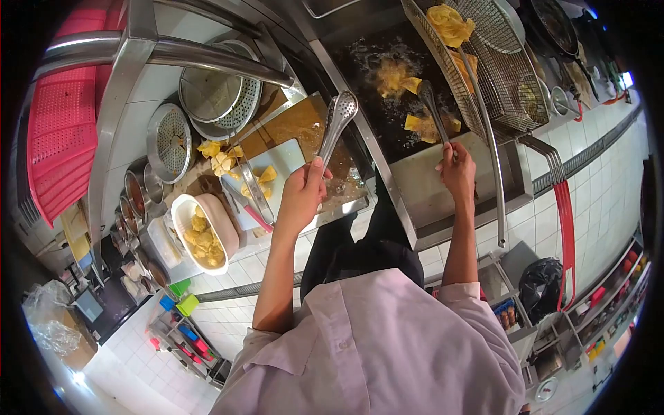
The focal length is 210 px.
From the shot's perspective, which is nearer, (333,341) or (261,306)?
(333,341)

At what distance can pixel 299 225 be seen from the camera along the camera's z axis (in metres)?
0.329

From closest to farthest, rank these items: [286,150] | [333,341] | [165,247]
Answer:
[333,341]
[286,150]
[165,247]

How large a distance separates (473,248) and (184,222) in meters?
0.862

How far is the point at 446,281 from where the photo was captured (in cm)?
39.1

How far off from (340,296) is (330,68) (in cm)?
47.9

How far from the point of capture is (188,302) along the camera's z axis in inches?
92.92

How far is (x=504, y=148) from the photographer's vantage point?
0.434 metres

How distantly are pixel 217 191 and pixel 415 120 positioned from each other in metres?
0.632

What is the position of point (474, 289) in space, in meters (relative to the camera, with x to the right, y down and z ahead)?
(0.289, 0.168, 0.336)

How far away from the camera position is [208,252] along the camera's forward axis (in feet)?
2.063

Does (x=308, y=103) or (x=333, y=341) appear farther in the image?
(x=308, y=103)

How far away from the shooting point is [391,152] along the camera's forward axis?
58.0 cm

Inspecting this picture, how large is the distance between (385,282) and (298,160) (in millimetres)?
344

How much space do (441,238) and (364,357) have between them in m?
0.435

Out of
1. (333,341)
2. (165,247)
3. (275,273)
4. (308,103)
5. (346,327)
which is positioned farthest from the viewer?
(165,247)

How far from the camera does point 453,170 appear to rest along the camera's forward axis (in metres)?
0.381

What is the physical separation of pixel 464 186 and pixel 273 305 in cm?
43.6

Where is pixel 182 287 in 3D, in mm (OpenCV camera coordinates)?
(-1996, 1071, 2161)

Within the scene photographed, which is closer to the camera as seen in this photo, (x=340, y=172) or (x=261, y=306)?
(x=261, y=306)

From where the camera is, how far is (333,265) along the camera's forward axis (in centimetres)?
51.1

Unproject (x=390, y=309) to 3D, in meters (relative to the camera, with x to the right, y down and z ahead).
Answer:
(0.084, 0.150, 0.276)

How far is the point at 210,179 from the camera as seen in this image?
60.5cm
